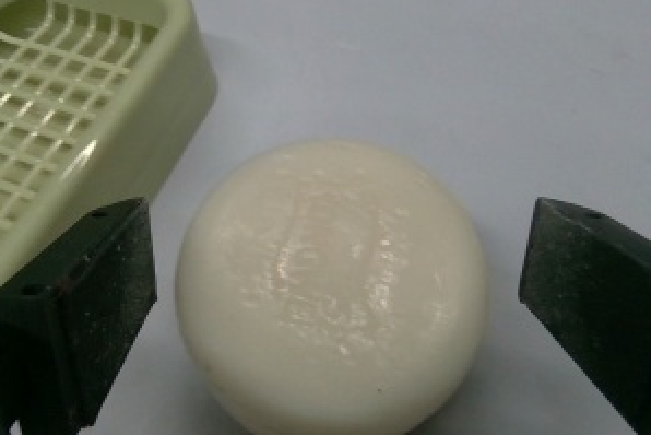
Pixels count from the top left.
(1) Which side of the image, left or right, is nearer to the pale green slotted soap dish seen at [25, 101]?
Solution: Left
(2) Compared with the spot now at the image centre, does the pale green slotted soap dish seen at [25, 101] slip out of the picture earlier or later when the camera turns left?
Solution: Later
